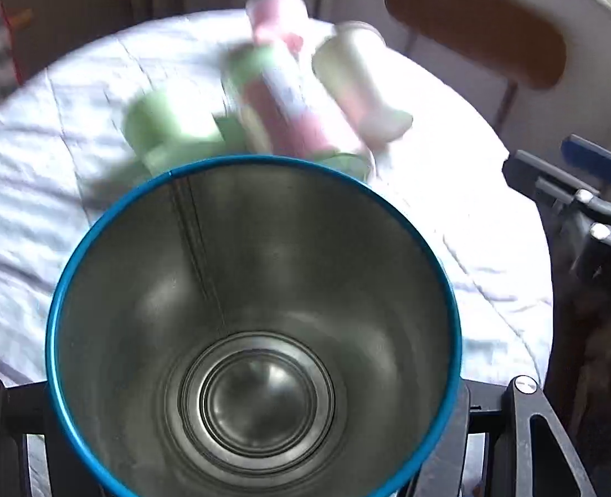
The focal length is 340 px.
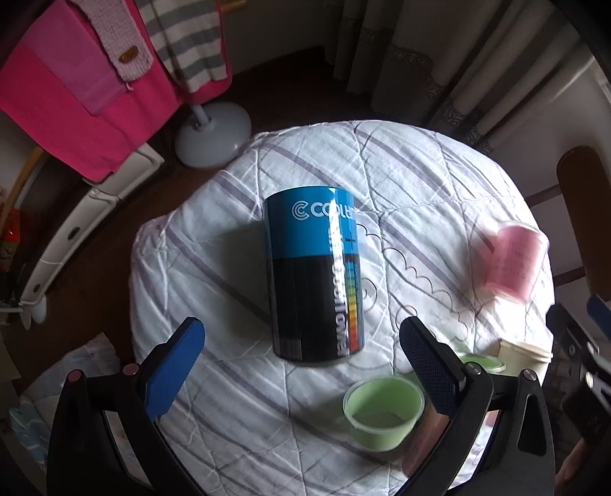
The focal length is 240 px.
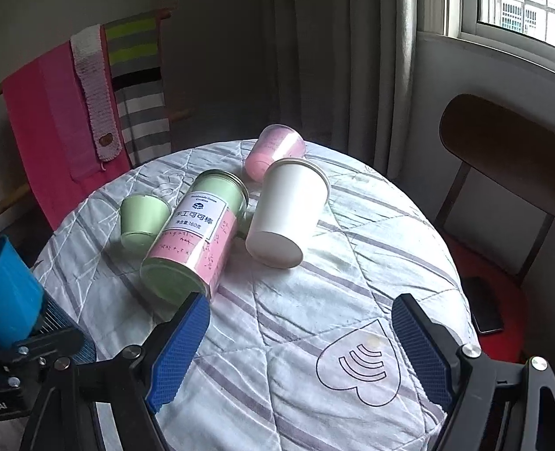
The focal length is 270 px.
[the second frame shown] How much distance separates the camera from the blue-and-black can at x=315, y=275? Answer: 13.2 cm
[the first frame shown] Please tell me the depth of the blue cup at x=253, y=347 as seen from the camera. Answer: 12.4 cm
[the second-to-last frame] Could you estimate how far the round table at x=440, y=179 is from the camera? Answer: 19.8 cm
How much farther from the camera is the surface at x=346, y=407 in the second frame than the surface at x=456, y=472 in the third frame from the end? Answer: 9.7 cm
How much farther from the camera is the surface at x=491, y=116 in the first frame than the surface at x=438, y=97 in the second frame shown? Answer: 20.6 cm
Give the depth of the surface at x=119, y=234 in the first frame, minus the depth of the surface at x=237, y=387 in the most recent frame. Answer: -9.2 cm
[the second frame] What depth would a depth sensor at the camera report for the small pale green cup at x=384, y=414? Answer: 15.8 cm
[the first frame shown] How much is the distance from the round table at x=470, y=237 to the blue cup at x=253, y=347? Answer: 18.6 cm
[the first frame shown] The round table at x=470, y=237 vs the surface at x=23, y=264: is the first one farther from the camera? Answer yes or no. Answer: Yes
